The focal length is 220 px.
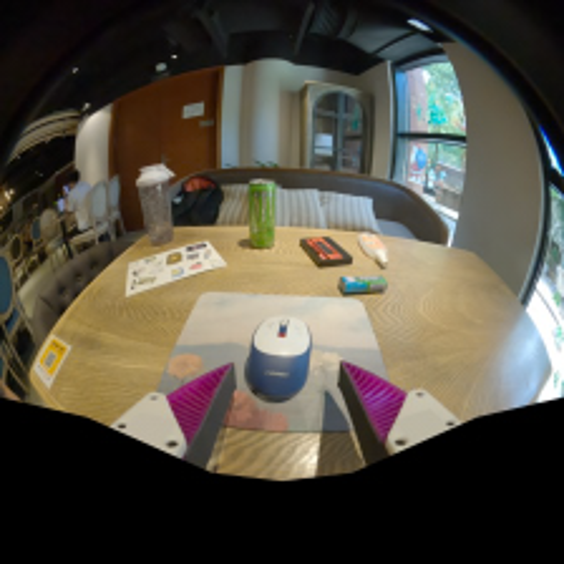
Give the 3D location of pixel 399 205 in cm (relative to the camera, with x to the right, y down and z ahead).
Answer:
(83.1, -54.3, 134.6)

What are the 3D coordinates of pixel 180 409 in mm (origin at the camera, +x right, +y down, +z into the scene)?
(-51, 63, 87)

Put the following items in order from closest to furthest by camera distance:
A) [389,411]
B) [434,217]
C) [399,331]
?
[389,411], [399,331], [434,217]

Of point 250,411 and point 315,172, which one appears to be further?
point 315,172

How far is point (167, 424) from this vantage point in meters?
0.07

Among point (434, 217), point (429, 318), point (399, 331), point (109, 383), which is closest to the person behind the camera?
point (109, 383)

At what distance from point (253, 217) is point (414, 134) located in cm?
213.7

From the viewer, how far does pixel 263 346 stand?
215 millimetres

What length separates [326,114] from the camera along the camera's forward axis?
6.622 feet

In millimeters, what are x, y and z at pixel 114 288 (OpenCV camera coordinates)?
(-345, 14, 354)

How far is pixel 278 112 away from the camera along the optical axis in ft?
7.12

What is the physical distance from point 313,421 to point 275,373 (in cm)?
6.3

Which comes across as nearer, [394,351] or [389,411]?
[389,411]

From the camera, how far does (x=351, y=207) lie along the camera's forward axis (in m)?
1.24

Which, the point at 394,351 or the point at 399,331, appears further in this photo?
the point at 399,331

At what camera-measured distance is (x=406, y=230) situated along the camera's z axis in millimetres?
1238

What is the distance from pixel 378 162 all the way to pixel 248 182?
1659 mm

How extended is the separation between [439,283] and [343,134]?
8.198 ft

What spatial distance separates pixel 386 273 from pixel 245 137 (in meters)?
2.76

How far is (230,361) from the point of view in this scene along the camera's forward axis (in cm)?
24.1

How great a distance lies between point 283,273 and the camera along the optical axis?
41.2cm

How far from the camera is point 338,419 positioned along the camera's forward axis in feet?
0.59

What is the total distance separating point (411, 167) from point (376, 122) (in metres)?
0.79
